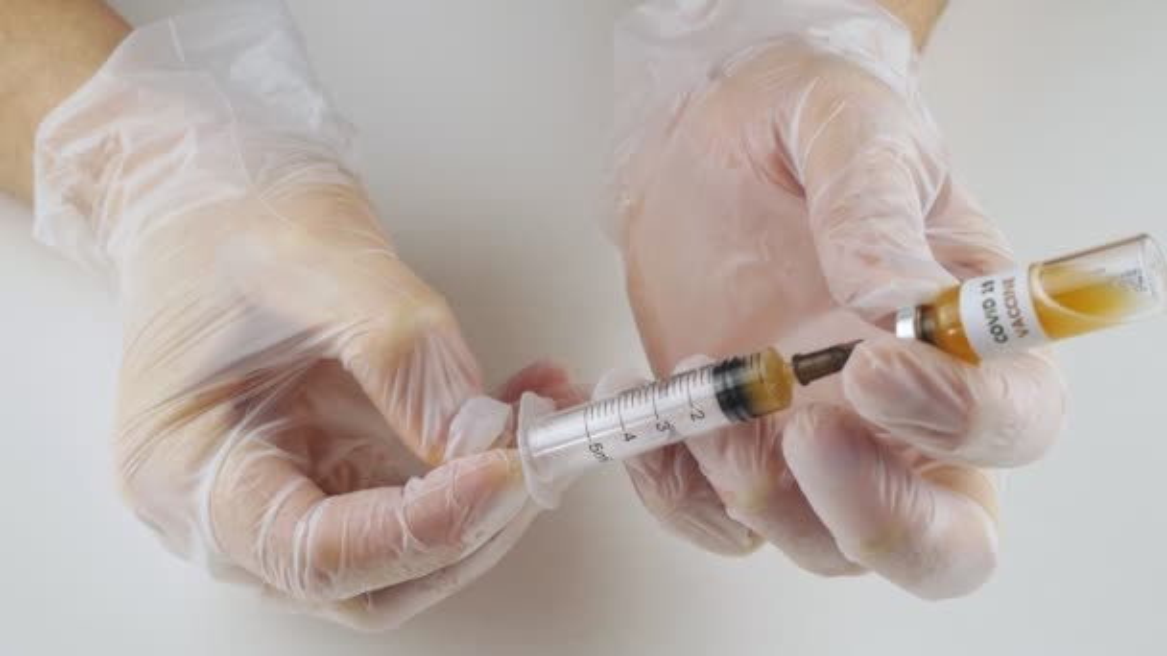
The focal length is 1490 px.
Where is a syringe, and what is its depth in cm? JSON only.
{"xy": [657, 415], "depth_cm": 37.4}
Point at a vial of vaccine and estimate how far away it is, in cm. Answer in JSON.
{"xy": [1043, 302], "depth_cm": 31.3}
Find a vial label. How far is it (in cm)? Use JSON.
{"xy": [1000, 313], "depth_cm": 31.8}
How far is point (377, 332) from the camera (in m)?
0.41
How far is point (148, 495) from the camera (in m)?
0.42
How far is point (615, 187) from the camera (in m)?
0.49
